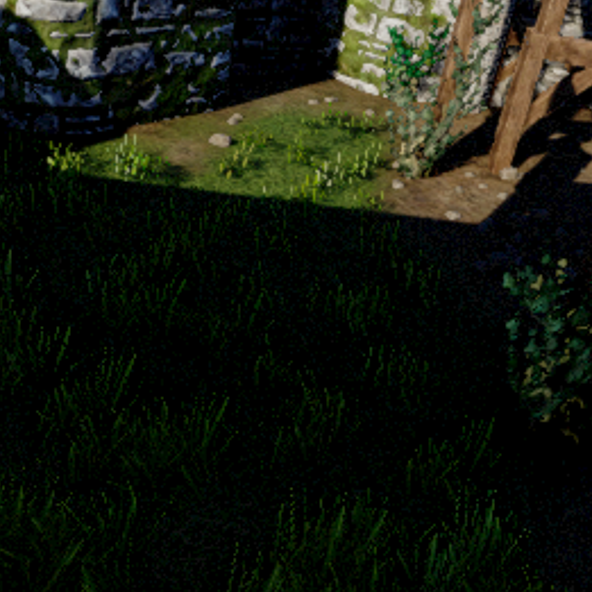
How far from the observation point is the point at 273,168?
36.9ft

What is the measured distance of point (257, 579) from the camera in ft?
14.9

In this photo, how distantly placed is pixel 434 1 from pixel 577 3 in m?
3.00

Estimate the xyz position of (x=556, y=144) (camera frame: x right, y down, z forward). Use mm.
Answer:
(5138, -2991, 13385)

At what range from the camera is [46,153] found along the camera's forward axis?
10584mm

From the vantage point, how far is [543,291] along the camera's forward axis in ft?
17.9

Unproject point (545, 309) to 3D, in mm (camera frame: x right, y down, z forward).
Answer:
(1993, 101, 5557)

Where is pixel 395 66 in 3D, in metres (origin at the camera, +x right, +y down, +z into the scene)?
(2.10, -4.77, 14.47)

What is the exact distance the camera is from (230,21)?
12172 mm

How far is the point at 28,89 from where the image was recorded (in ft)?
35.1

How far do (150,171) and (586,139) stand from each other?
8.42m

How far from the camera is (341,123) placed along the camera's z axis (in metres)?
13.3

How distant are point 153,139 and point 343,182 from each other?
2993 millimetres

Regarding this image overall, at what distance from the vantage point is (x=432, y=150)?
11370 millimetres

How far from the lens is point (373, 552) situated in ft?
16.3
